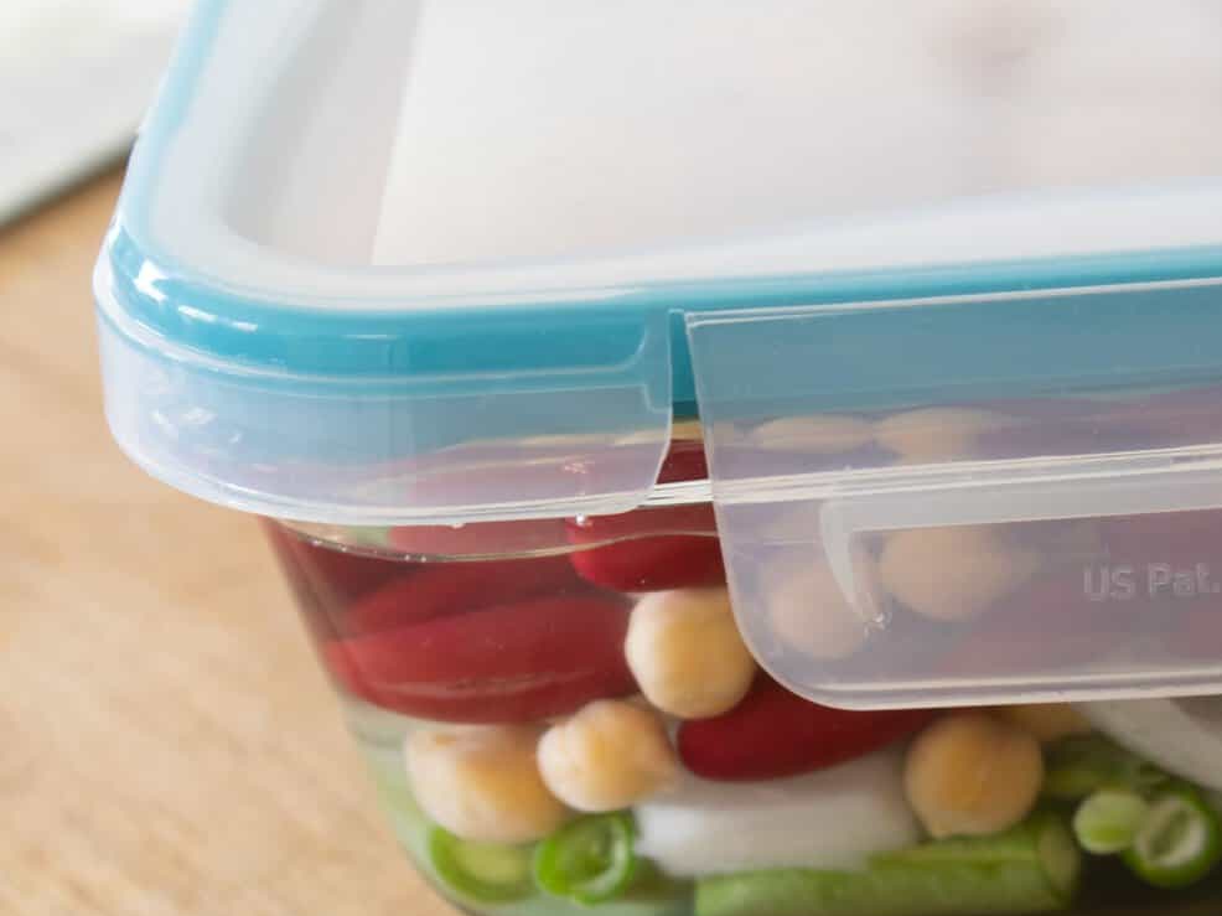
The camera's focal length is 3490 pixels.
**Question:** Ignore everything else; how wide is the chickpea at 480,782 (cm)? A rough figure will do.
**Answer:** Roughly 1 cm.

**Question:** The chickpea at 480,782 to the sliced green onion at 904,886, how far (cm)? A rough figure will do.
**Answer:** Around 3 cm.

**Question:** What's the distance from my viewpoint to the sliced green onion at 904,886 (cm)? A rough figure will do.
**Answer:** Its depth is about 27 cm.

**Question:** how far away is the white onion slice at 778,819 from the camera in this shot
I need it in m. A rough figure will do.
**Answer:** Estimated at 0.27 m.

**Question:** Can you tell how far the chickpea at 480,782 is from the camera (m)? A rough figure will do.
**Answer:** Its depth is about 0.27 m.

